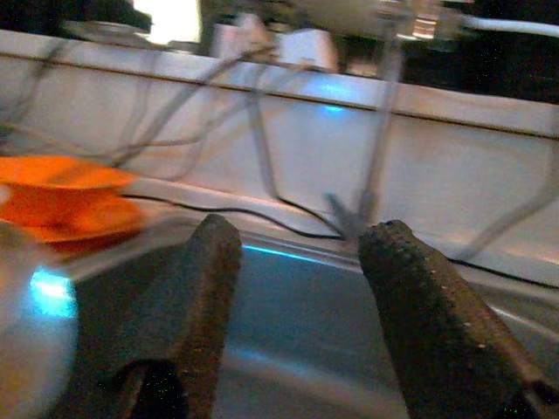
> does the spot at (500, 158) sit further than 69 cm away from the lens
No
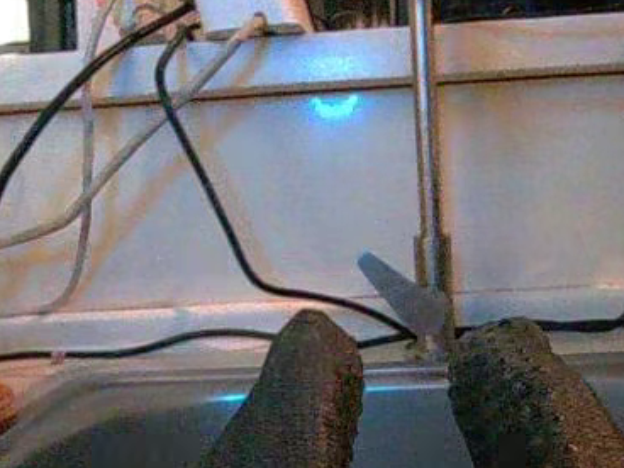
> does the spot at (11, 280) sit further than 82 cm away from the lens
No
